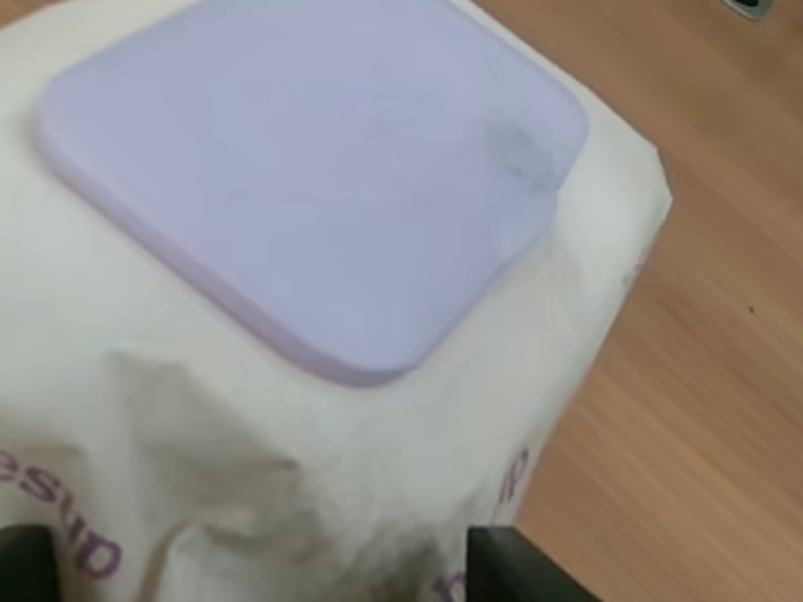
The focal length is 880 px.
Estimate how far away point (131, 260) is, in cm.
12.5
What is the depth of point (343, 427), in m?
0.131
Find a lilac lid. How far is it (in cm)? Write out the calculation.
Position in the image: (332, 152)
Endpoints: (173, 17), (493, 280)
Span in the image = √((493 − 173)² + (280 − 17)²) = 414 px
Physical span ≈ 6.8 cm
Depth = focal length × physical span / span in the image = 880 × 6.8 / 414 = 14.5 cm
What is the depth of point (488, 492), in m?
0.145
